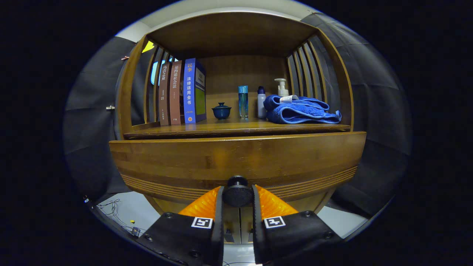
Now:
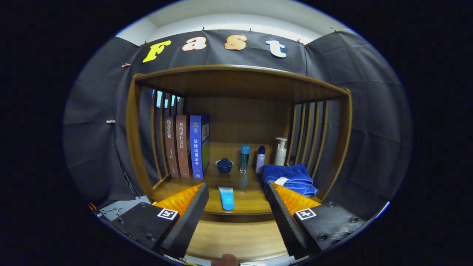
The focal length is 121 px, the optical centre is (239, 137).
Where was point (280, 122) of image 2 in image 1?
[276, 72]
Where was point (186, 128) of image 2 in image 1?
[181, 69]
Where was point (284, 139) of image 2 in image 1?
[283, 79]
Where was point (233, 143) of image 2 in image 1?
[230, 92]
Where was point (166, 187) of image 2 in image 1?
[152, 129]
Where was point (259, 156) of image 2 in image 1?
[259, 95]
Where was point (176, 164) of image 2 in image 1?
[167, 107]
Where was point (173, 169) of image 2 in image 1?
[162, 113]
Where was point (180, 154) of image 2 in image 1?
[172, 95]
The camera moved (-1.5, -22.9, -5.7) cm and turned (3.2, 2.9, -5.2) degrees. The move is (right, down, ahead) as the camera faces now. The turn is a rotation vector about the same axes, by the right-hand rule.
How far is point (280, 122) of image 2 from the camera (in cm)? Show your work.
Match in image 1: (276, 72)
Lens distortion: too large to triangulate
Depth ~ 56.2 cm
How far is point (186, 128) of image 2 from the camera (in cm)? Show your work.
Match in image 1: (181, 69)
Lens distortion: too large to triangulate
Depth ~ 37.7 cm
